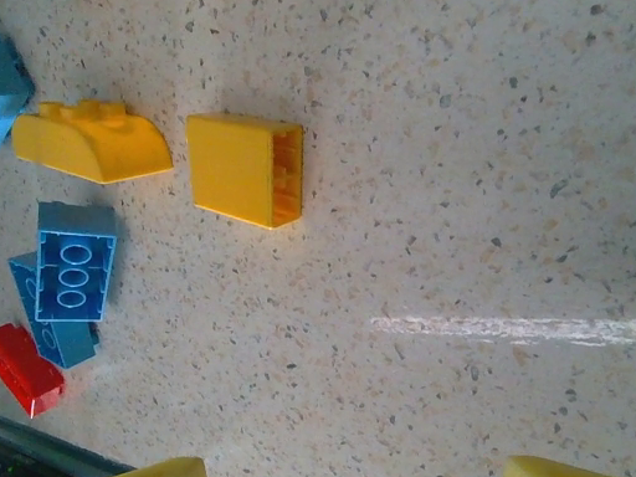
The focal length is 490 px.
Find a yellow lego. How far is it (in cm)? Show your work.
Pixel: (246, 158)
Edge pixels: (242, 219), (245, 116)
Size in the image = √((245 - 242)² + (219 - 116)²) = 103 px
Physical size ≈ 3.3 cm
Depth = focal length · physical size / size in the image = 490 · 3.3 / 103 = 15.7 cm
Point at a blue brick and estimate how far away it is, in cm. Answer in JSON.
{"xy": [77, 235], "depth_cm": 22.5}
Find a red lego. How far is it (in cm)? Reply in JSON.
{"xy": [34, 380], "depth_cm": 34.2}
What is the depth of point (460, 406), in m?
0.16
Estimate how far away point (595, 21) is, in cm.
10.3
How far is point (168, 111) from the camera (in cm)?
18.8
